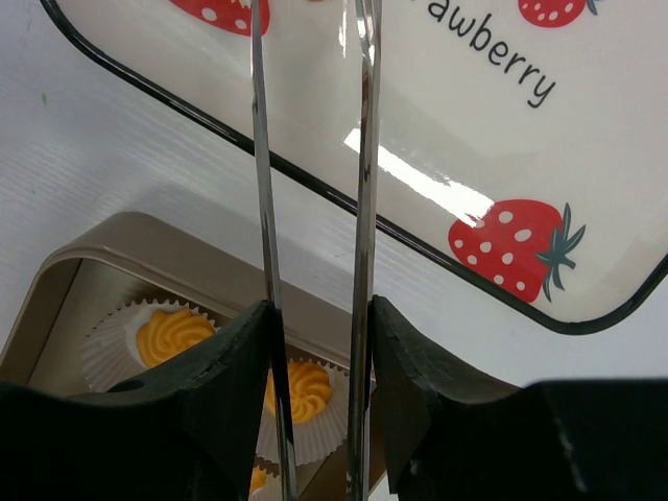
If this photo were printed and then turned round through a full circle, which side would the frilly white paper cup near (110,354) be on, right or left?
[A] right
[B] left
B
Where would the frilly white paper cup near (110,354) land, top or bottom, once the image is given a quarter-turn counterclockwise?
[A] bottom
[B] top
A
